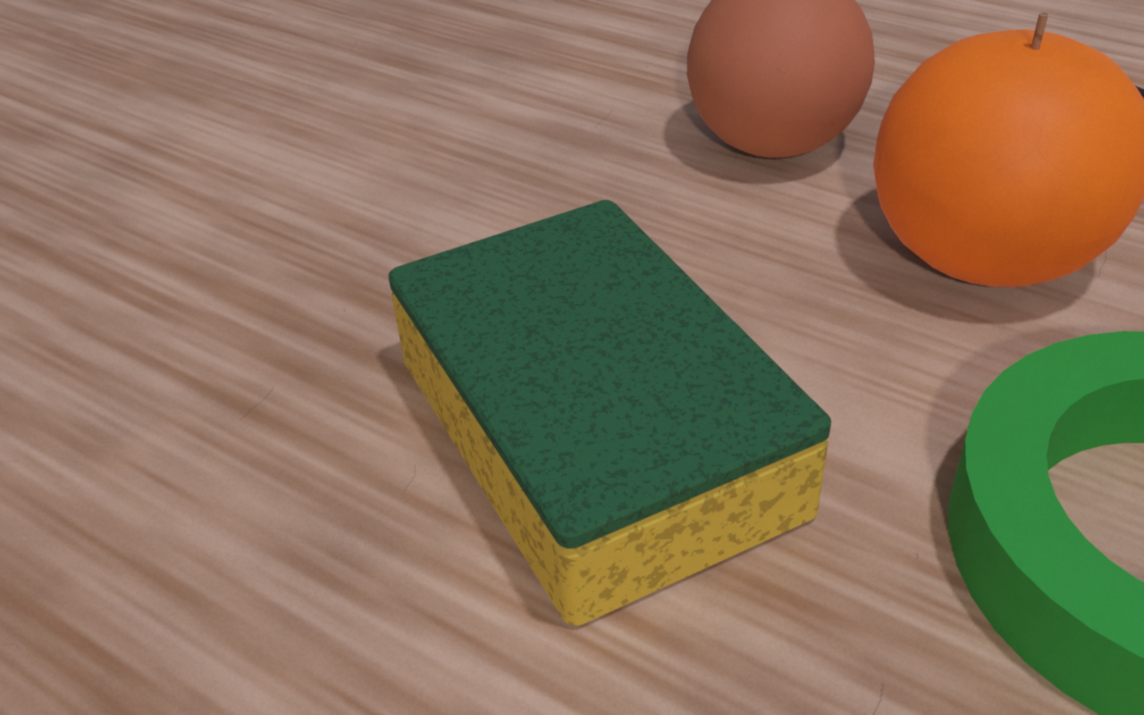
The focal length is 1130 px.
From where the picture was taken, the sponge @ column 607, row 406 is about 27.7 centimeters away.
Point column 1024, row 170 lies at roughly 31.2 centimeters from the camera.
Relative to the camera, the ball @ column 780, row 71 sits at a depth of 37.9 centimeters.
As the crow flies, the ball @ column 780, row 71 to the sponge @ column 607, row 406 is 16.0 centimeters.
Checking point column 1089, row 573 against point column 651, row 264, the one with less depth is point column 1089, row 573.
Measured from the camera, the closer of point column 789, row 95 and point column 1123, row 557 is point column 1123, row 557.
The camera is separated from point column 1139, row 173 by 32.1 centimeters.
